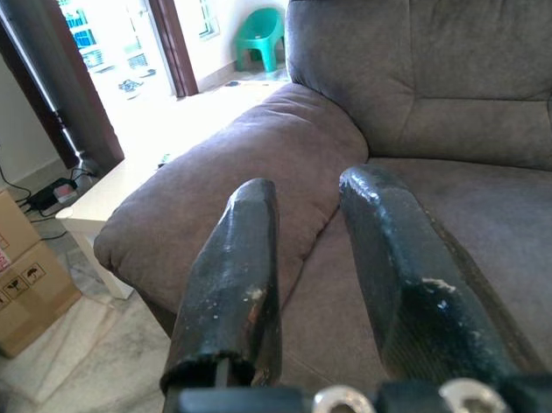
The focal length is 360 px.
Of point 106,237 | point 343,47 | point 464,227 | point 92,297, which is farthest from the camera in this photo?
point 92,297

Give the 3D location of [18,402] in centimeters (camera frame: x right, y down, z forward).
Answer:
(-65.5, 50.0, 90.3)

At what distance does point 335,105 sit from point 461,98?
0.813ft

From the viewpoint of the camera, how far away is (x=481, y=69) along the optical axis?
0.644 m

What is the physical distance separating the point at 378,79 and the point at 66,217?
833mm

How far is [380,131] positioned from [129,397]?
2.846ft

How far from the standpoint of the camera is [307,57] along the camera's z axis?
774mm

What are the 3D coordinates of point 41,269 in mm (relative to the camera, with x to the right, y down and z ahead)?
(-692, 187, 1032)

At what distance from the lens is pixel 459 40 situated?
0.648 metres

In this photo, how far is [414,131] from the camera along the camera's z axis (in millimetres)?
717

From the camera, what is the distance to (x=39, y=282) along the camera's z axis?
40.57 inches

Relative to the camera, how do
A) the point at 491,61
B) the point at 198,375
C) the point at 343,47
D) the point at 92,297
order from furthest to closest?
the point at 92,297 > the point at 343,47 > the point at 491,61 > the point at 198,375

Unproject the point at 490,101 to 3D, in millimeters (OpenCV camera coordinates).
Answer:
(402, -199, 653)

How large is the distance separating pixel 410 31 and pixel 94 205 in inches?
33.78

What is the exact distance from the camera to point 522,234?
0.503 metres

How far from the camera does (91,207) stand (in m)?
0.924

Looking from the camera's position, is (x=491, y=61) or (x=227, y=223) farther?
(x=491, y=61)

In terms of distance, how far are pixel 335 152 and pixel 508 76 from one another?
0.340m

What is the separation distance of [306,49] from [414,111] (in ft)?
0.891

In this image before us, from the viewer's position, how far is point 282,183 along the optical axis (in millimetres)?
543

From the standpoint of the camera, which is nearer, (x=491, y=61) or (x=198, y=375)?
(x=198, y=375)

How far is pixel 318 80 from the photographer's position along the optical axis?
2.544 ft
